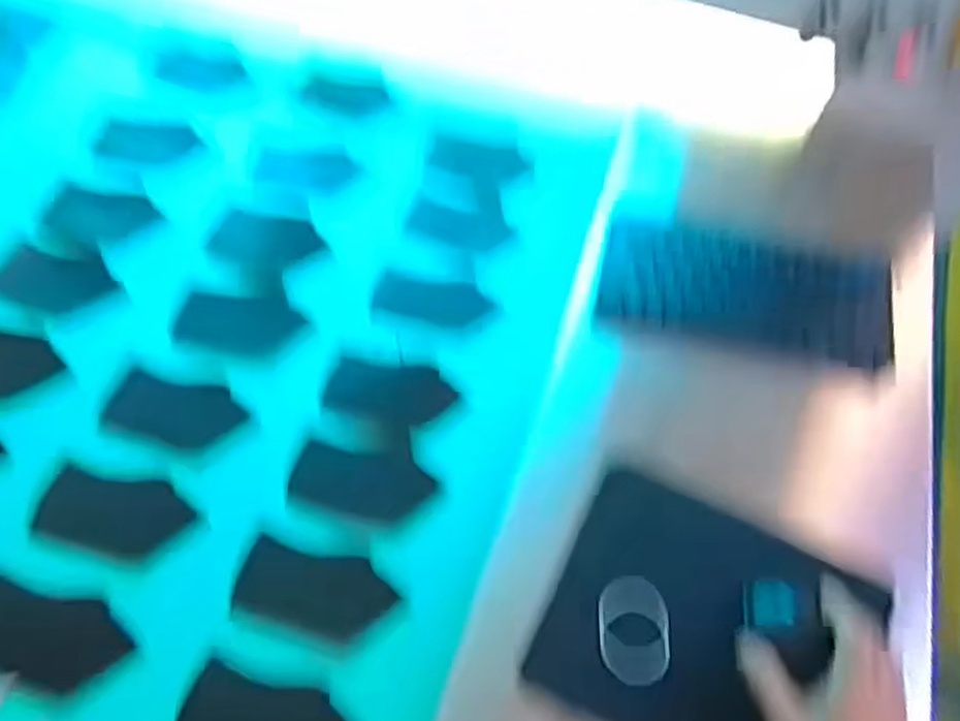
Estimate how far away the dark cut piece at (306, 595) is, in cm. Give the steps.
Edges: (243, 562), (388, 611)
Actual span ≈ 12.1 cm
Apparent span = √((388 − 243)² + (611 − 562)²) = 153 px
Focal length ≈ 780 px
Distance = focal length × actual span ÷ apparent span = 780 × 12.1 ÷ 153 = 61.7 cm
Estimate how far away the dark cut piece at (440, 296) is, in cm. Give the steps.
Edges: (374, 293), (493, 310)
Actual span ≈ 11.9 cm
Apparent span = √((493 − 374)² + (310 − 293)²) = 120 px
Distance = focal length × actual span ÷ apparent span = 780 × 11.9 ÷ 120 = 77.3 cm
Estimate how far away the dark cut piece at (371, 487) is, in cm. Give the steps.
Edges: (293, 468), (433, 495)
Actual span ≈ 12.1 cm
Apparent span = √((433 − 293)² + (495 − 468)²) = 143 px
Distance = focal length × actual span ÷ apparent span = 780 × 12.1 ÷ 143 = 66.0 cm
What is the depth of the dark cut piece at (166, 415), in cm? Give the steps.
Edges: (113, 393), (245, 422)
Actual span ≈ 11.9 cm
Apparent span = √((245 − 113)² + (422 − 393)²) = 135 px
Distance = focal length × actual span ÷ apparent span = 780 × 11.9 ÷ 135 = 68.8 cm
